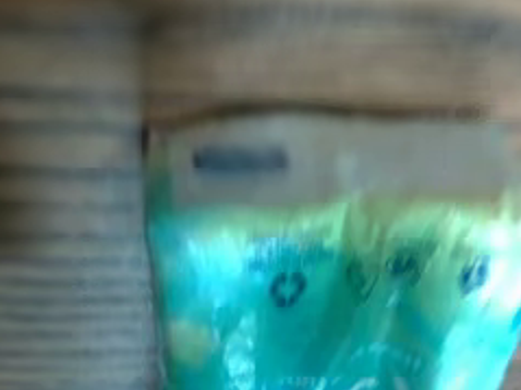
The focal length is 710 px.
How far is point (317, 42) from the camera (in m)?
0.098
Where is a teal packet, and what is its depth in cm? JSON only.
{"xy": [354, 229], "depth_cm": 8.5}
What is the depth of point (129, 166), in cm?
10.5
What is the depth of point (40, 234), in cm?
11.0
